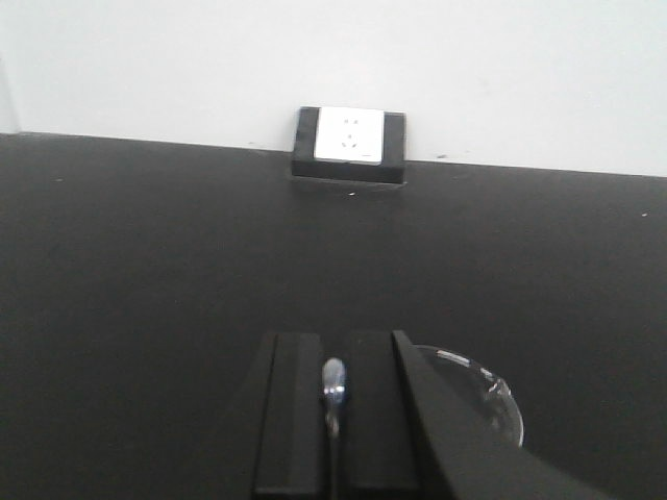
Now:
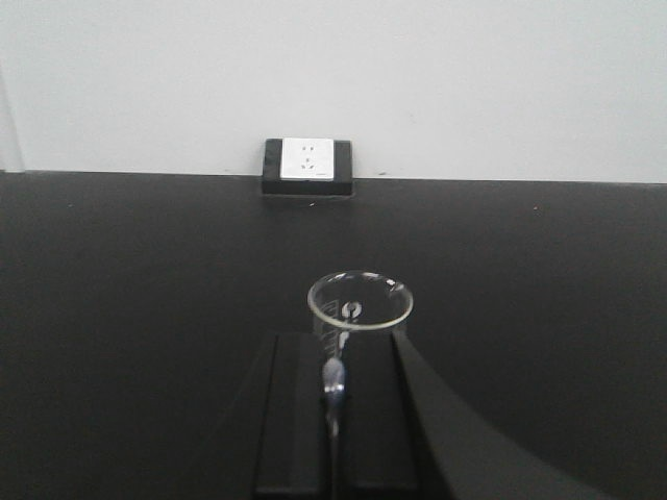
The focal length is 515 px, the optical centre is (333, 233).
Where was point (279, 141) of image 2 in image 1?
[316, 110]
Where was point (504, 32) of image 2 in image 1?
out of view
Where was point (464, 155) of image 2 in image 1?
[548, 138]
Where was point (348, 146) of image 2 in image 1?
[402, 120]
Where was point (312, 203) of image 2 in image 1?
[352, 192]
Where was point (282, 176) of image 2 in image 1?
[317, 156]
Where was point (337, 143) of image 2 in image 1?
[387, 116]
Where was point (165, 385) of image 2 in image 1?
[118, 484]
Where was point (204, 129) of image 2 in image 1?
[227, 92]
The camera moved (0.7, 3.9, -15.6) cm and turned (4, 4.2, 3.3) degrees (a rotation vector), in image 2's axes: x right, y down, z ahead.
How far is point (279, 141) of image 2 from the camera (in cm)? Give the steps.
Match in image 1: (316, 110)
Lens distortion: small
Corrected for the turn = (316, 110) rotated by (-4, -4.2, -3.3) degrees = (273, 149)
Disparity in y = 149 − 141 = 8 px, too small to triangulate
Estimated depth ≈ 85.9 cm
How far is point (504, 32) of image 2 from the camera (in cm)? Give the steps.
Match in image 1: out of view, so can't triangulate
Estimated depth ≈ 80.4 cm
